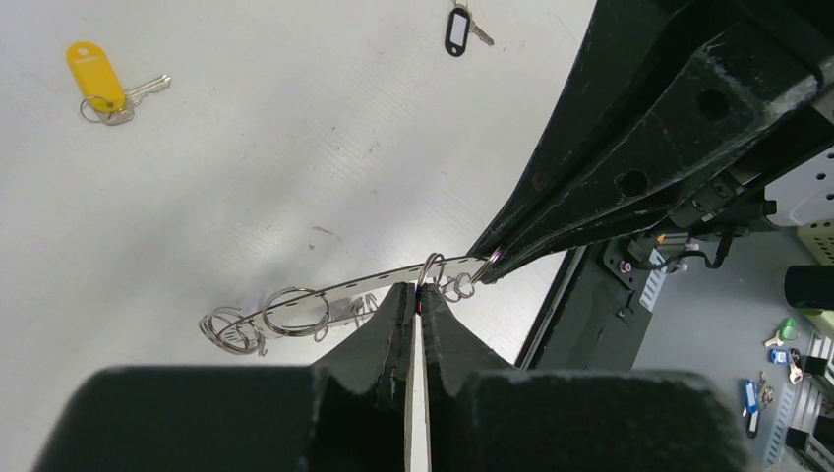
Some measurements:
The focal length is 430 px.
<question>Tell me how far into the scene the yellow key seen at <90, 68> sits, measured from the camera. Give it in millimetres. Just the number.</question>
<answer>282</answer>
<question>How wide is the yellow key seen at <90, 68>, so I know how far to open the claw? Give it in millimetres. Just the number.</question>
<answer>23</answer>
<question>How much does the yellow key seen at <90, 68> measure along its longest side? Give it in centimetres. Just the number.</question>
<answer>5.0</answer>
